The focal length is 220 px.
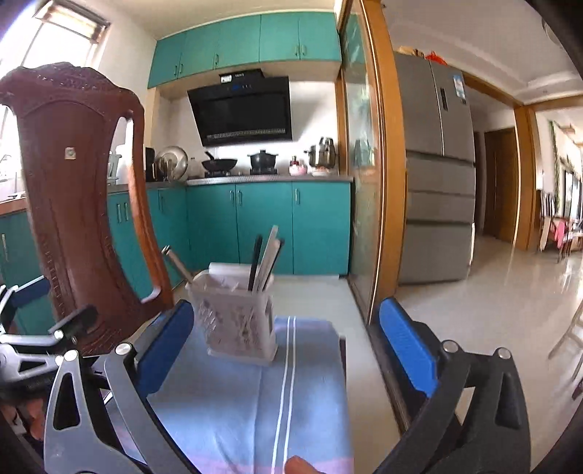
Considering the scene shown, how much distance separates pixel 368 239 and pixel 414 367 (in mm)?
1208

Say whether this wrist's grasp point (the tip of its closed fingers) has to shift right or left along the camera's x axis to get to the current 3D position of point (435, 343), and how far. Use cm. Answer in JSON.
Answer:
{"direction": "right", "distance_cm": 5.8}

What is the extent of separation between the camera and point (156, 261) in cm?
44.1

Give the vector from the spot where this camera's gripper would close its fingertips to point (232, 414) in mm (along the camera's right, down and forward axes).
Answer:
(-82, 220, 115)

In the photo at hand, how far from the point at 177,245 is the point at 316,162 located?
4.309 feet

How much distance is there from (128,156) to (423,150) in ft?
5.36

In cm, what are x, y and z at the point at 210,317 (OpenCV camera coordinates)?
(-13.5, 13.9, 35.5)

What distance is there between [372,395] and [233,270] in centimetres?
74.2

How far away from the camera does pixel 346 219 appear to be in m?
1.59

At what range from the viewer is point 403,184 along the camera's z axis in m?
1.08

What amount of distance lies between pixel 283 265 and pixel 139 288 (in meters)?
1.05

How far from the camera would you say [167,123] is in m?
1.91

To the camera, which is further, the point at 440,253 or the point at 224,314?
the point at 440,253

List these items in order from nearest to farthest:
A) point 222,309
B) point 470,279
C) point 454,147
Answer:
point 222,309 < point 454,147 < point 470,279

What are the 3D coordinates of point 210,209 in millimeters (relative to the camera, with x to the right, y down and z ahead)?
(-597, -207, 1639)

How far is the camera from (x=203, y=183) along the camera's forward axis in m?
1.59

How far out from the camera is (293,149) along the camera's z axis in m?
1.98

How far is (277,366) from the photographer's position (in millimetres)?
350

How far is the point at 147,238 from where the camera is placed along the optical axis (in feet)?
1.39

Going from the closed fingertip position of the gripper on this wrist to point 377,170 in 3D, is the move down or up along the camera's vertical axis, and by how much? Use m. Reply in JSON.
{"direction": "up", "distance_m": 0.357}

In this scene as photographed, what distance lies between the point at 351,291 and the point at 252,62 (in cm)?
196.0

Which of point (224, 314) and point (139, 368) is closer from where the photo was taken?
point (139, 368)

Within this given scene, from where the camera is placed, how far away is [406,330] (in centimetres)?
8.3

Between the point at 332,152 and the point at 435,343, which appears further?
the point at 332,152

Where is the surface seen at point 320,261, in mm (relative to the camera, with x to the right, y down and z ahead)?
(245, 186, 1685)

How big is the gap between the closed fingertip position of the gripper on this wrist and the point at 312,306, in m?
1.30

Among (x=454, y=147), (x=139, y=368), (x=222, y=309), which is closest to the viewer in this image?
(x=139, y=368)
